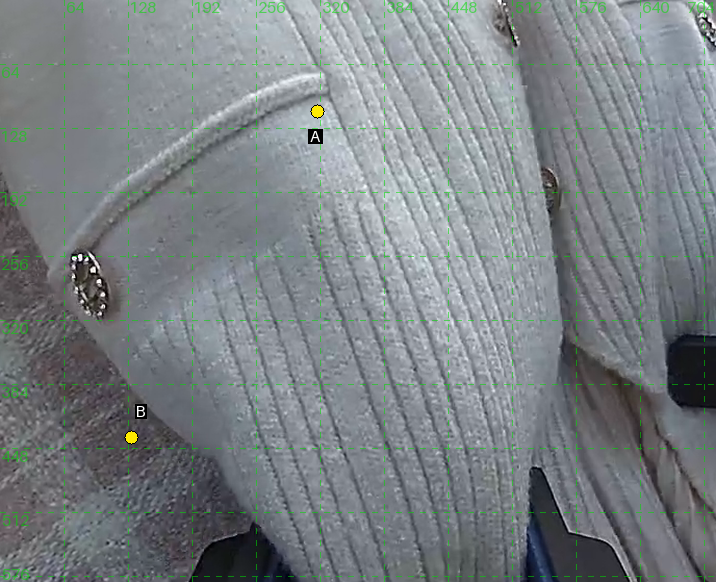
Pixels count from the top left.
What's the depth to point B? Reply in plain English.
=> The estimated depth of point B from the camera is 4.2 in.
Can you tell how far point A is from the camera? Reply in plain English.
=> The image puts point A at a depth of 3.7 in.
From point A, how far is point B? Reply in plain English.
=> The actual distance between point A and point B is close to 2.5 in.
